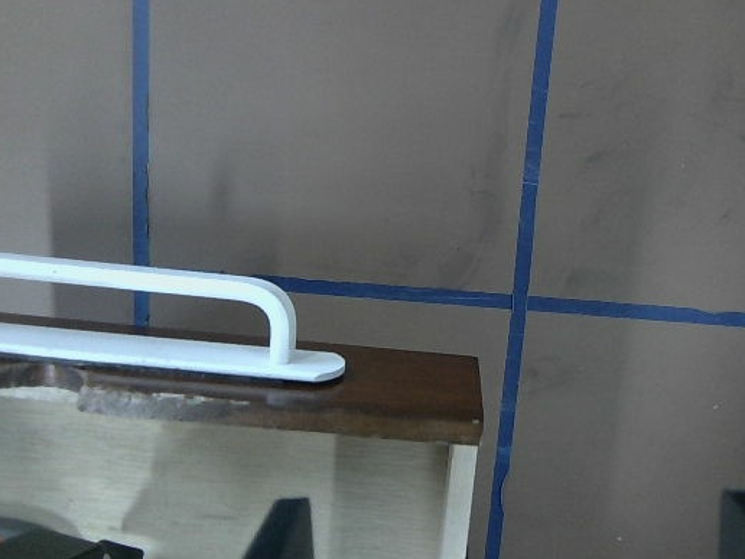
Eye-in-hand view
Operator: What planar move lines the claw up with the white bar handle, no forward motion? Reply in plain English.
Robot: 5.2 in to the left and 1.5 in up to line up with the white bar handle.
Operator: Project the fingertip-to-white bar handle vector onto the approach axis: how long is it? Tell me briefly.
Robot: The white bar handle: 4.8 in.
